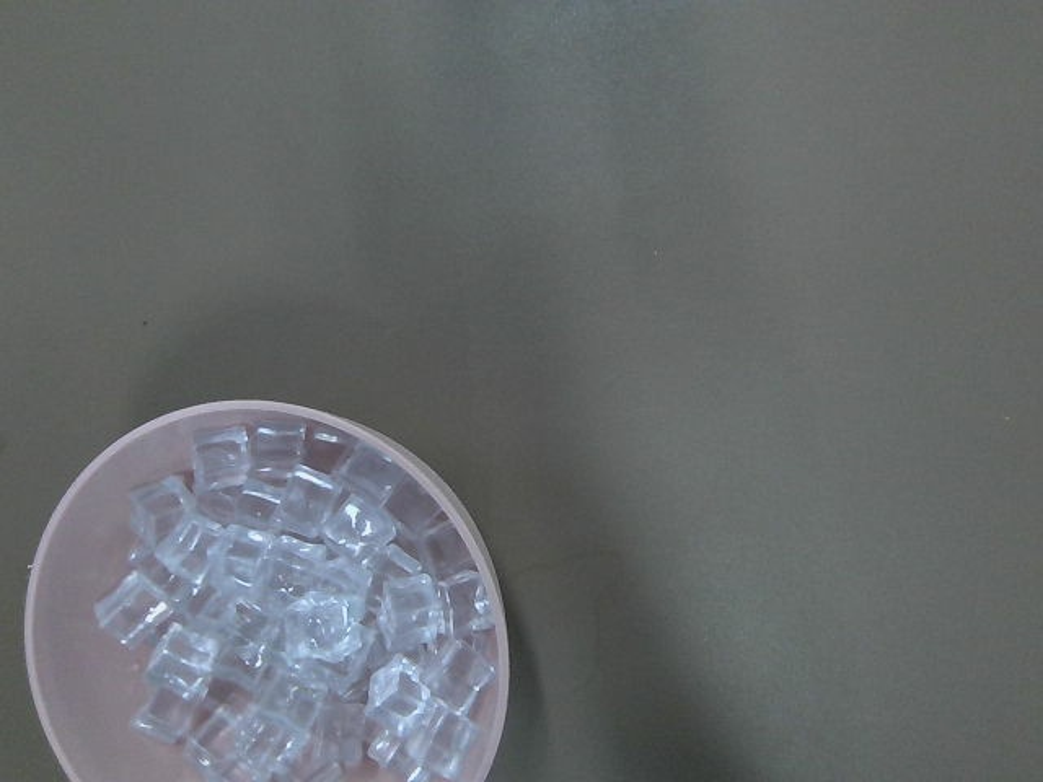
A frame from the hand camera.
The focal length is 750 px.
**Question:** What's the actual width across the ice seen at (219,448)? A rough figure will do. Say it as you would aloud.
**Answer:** Twenty-four millimetres

